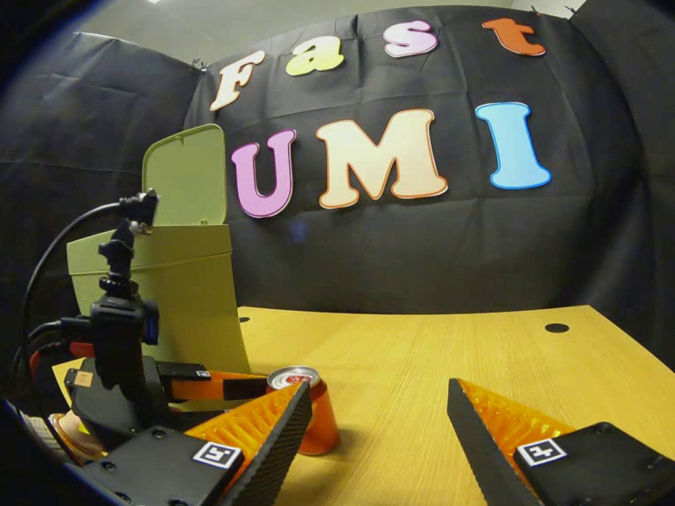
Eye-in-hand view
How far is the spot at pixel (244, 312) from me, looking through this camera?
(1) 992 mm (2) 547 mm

(1)

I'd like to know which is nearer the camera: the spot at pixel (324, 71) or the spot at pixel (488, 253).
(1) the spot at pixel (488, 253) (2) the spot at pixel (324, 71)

(1)

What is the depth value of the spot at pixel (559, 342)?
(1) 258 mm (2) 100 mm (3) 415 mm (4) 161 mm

(3)

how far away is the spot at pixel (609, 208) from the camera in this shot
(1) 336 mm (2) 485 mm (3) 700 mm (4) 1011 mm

(2)

